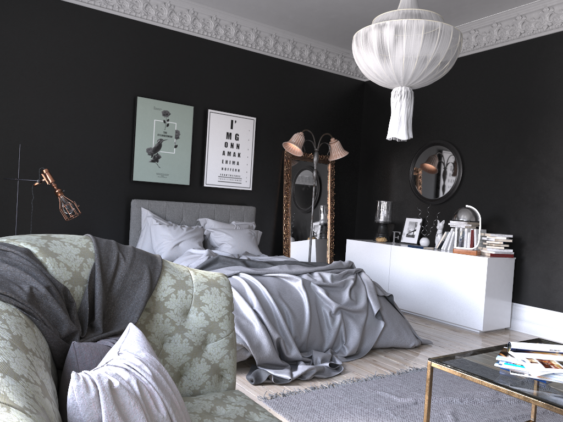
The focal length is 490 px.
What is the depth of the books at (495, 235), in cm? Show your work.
Edges: (483, 235), (512, 237)
Actual span ~ 35.9 cm
Apparent span = sqrt((512 - 483)**2 + (237 - 235)**2) = 29 px
Depth = focal length * actual span / apparent span = 490 * 35.9 / 29 = 606.6 cm
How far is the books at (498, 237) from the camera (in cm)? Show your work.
Edges: (486, 237), (511, 237)
Actual span ~ 31.3 cm
Apparent span = 511 - 486 = 25 px
Depth = focal length * actual span / apparent span = 490 * 31.3 / 25 = 613.5 cm
